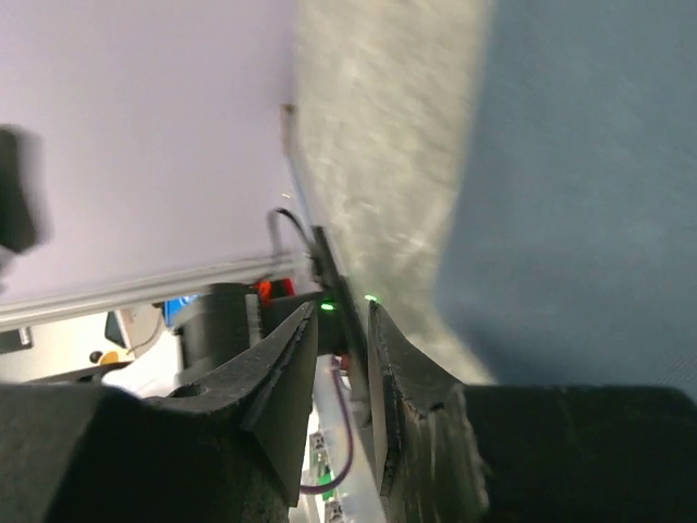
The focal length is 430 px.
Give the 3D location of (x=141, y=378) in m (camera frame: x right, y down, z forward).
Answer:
(-0.208, 0.115, 0.408)

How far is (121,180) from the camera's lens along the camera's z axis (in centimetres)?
56.6

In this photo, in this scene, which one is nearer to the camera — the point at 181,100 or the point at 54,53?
the point at 54,53

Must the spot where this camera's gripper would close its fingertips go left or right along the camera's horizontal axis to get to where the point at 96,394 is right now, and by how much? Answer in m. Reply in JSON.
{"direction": "left", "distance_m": 0.016}

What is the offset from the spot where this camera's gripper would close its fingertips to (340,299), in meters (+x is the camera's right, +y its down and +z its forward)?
(-0.010, 0.018, 0.241)

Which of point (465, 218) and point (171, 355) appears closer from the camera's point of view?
point (465, 218)

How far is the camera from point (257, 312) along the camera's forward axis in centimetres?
37.6

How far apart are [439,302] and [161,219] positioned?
549 millimetres

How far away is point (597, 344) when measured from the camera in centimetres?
11.3

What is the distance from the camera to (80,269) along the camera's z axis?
663 mm

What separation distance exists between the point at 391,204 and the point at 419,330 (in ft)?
0.24

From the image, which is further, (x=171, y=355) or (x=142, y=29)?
(x=142, y=29)

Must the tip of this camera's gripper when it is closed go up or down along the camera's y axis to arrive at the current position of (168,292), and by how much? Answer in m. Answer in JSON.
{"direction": "down", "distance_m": 0.037}

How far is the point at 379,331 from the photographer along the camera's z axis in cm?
11.2

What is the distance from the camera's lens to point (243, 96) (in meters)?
0.53

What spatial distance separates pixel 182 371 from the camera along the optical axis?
1.192 ft

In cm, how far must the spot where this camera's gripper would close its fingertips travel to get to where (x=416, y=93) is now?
10.5

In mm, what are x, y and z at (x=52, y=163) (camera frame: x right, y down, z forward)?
(-375, -117, 521)

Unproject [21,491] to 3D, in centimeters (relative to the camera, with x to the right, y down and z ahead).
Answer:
(-2.3, 1.6, 2.9)

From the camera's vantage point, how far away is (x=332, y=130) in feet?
1.15

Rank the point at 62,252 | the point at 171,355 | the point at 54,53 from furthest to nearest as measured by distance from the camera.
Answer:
the point at 62,252
the point at 54,53
the point at 171,355

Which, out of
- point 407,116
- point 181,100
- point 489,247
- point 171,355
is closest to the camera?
point 489,247

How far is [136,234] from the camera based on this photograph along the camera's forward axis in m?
0.64

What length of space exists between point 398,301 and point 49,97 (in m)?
0.46

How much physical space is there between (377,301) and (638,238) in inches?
8.76

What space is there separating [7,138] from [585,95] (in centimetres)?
23.4
